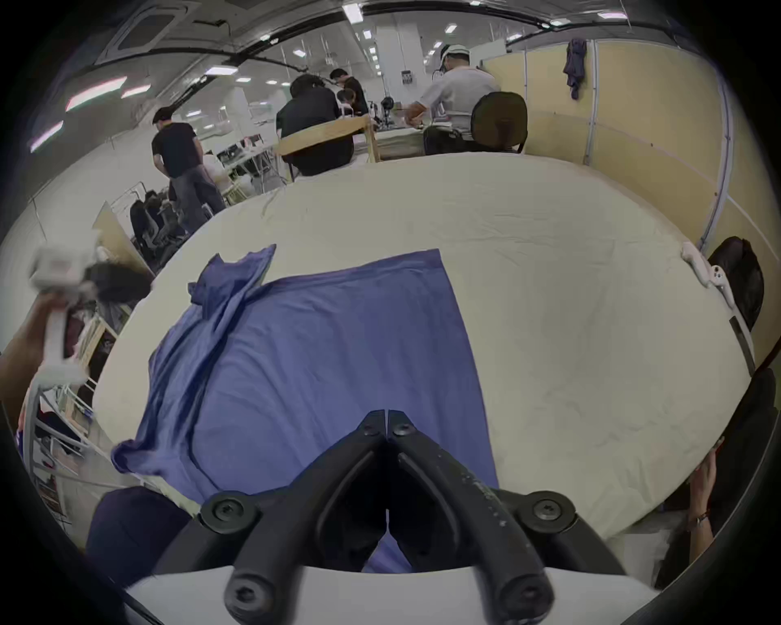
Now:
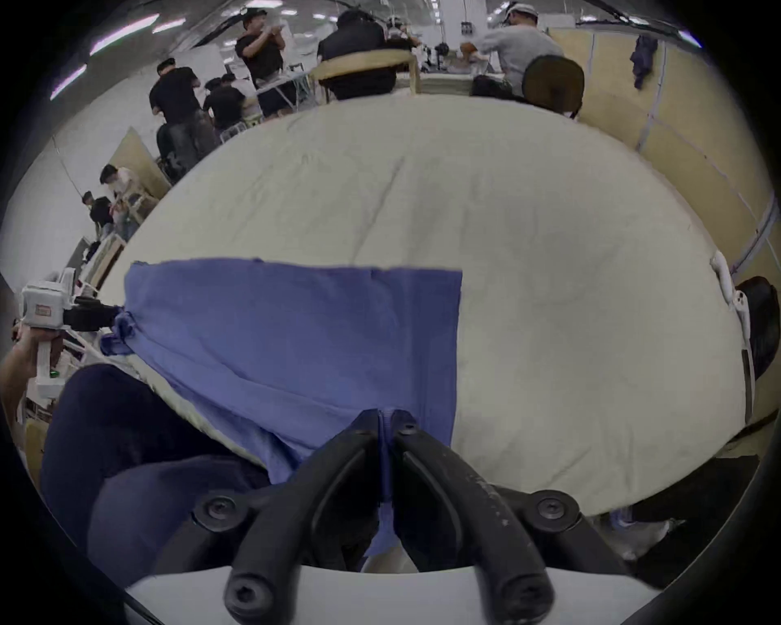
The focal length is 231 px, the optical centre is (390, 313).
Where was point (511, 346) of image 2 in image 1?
[529, 436]
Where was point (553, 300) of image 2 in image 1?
[556, 384]
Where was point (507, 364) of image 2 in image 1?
[529, 451]
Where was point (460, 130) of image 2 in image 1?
[435, 210]
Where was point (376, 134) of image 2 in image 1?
[357, 227]
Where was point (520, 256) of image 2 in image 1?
[522, 351]
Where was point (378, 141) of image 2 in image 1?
[362, 237]
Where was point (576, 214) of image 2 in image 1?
[559, 284]
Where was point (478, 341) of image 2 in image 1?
[504, 440]
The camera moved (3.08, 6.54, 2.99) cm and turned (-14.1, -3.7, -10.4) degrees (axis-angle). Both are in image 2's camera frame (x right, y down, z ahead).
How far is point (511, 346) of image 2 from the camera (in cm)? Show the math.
Same point in image 1: (529, 436)
Lens distortion: too large to triangulate
Estimated depth ≈ 14.9 cm
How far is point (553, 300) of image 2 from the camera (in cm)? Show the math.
Same point in image 1: (556, 384)
Lens distortion: too large to triangulate
Estimated depth ≈ 16.1 cm
